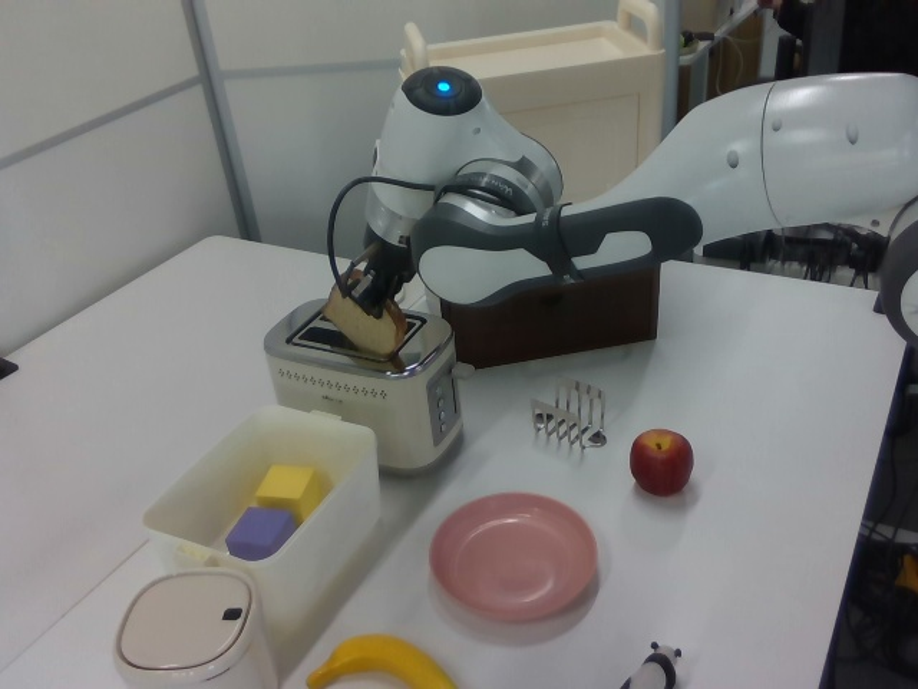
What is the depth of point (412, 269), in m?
0.947
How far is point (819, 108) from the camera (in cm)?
61.3
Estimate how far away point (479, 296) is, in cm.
76.8
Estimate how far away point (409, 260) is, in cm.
92.9
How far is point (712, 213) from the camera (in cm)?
66.5
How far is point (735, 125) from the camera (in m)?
0.648
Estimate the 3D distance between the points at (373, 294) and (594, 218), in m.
0.399
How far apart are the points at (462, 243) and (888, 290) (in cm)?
32.6
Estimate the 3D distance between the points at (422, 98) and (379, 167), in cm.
10.8
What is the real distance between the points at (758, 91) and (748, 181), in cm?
7.1
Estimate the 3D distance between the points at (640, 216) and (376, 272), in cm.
36.6
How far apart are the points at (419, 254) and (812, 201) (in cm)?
32.1
